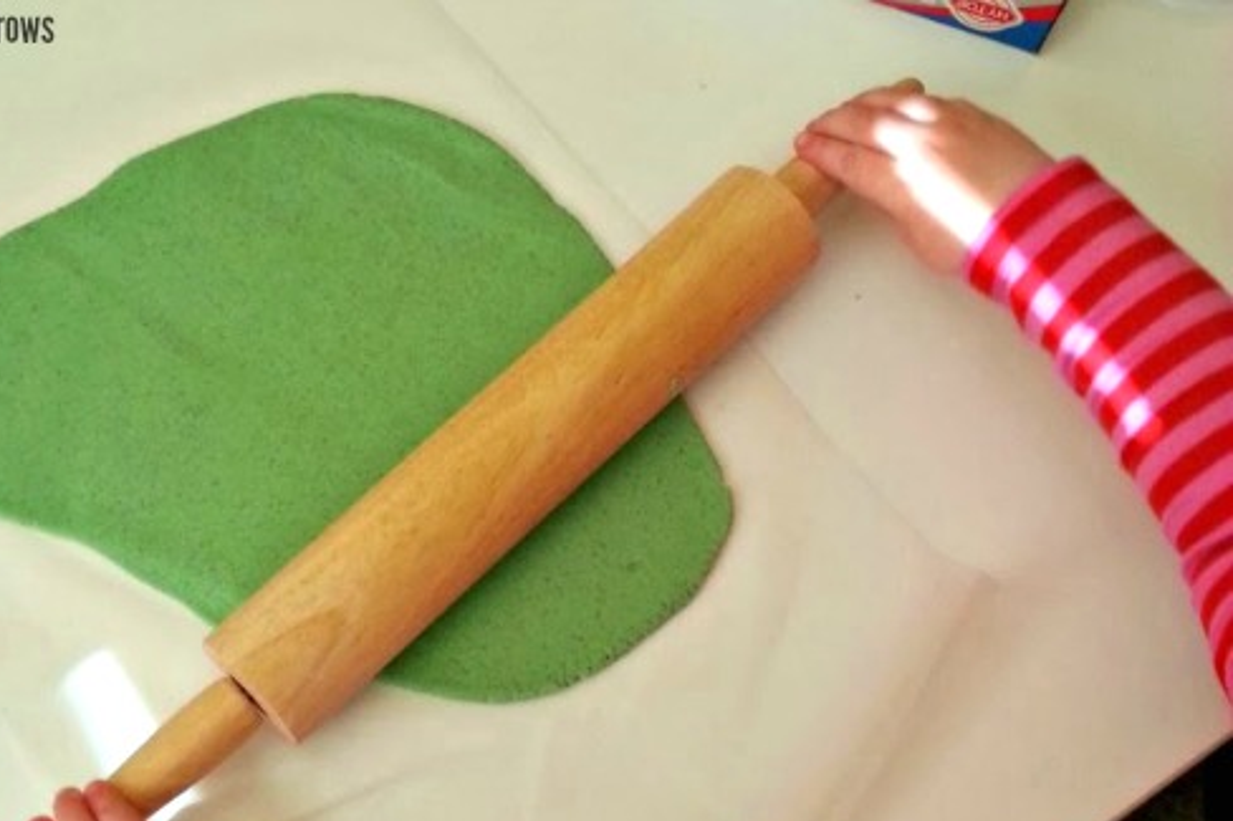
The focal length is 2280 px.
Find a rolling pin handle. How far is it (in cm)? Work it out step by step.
Pixel: (188, 746)
Endpoints: (125, 797), (246, 695)
Apparent size = √((246 − 125)² + (797 − 695)²) = 158 px
True size ≈ 5.2 cm
Distance = focal length × true size / apparent size = 2280 × 5.2 / 158 = 75.0 cm
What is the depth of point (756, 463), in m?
0.837
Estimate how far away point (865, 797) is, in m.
0.784
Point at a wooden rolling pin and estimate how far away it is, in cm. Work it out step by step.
Pixel: (491, 476)
Endpoints: (132, 799), (824, 178)
Apparent size = √((824 − 132)² + (799 − 178)²) = 930 px
True size ≈ 32.0 cm
Distance = focal length × true size / apparent size = 2280 × 32.0 / 930 = 78.5 cm
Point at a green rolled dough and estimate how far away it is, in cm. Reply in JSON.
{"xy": [301, 377], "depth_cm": 82.6}
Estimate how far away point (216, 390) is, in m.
0.820
